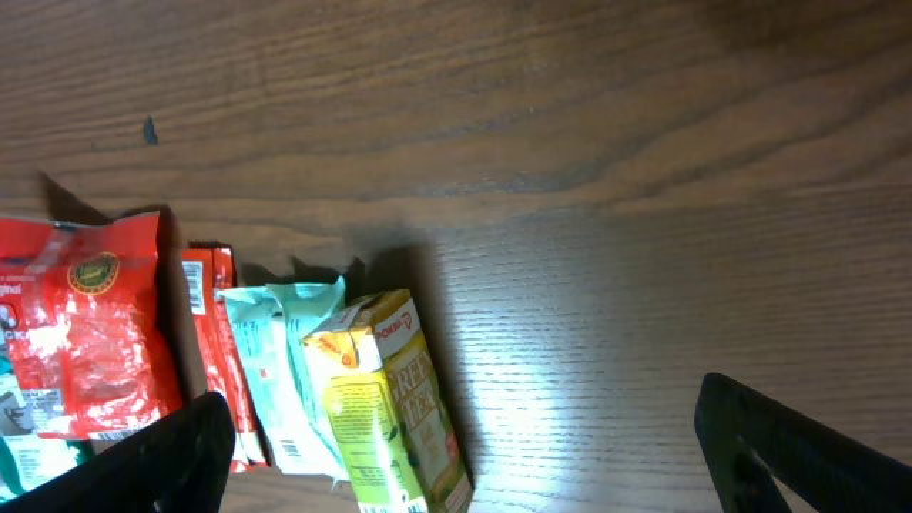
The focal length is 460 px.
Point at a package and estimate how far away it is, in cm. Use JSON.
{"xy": [365, 349], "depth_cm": 20.8}
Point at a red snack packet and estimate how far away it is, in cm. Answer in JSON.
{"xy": [207, 264], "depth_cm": 28.1}
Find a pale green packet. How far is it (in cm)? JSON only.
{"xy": [277, 312], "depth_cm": 25.3}
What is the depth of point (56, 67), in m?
0.284
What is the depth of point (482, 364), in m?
0.254
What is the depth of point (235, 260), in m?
0.281
